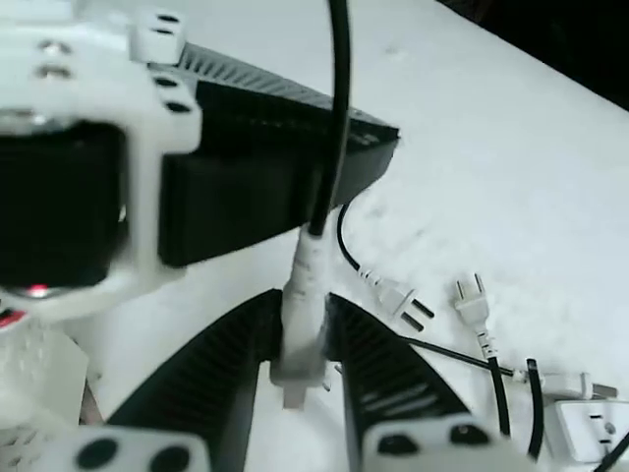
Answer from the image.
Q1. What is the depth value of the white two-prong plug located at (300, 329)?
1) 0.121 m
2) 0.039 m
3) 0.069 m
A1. 1)

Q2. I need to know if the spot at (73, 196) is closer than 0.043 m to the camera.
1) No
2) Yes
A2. 1)

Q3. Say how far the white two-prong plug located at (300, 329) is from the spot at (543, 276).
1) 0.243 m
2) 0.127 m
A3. 1)

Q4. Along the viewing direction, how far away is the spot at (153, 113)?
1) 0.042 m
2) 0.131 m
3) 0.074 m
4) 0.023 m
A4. 3)

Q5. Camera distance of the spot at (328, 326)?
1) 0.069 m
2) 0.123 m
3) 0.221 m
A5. 2)

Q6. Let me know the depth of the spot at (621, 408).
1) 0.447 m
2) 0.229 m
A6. 2)

